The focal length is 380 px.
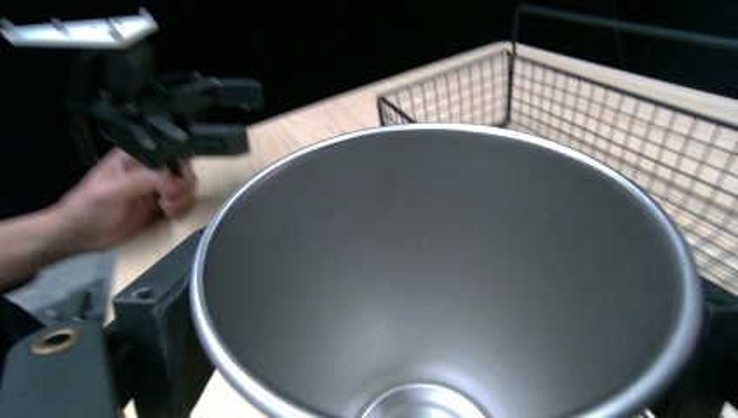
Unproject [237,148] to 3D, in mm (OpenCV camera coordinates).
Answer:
(-102, -47, 295)

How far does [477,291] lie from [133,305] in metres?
0.08

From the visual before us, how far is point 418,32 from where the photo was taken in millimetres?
1090

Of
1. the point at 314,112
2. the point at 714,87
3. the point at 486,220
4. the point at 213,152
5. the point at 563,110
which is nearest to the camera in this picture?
the point at 486,220

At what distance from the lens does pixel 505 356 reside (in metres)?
0.10

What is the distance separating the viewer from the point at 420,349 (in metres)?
0.11

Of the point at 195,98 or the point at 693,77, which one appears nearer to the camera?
the point at 195,98

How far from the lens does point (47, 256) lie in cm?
34.0

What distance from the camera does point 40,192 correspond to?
2.920 feet

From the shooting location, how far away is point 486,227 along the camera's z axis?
9.6 centimetres

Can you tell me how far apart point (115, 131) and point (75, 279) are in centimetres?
147.3

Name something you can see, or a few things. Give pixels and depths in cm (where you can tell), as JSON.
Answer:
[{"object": "cup", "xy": [453, 279], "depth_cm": 10.4}, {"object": "basket", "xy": [610, 122]}]

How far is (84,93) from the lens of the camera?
291 mm

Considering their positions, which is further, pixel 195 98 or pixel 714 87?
pixel 714 87

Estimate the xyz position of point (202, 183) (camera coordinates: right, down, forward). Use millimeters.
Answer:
(-188, -28, 429)

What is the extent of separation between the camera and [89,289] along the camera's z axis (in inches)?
53.28

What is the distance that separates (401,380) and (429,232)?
0.05 metres

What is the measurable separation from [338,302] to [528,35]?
1485mm
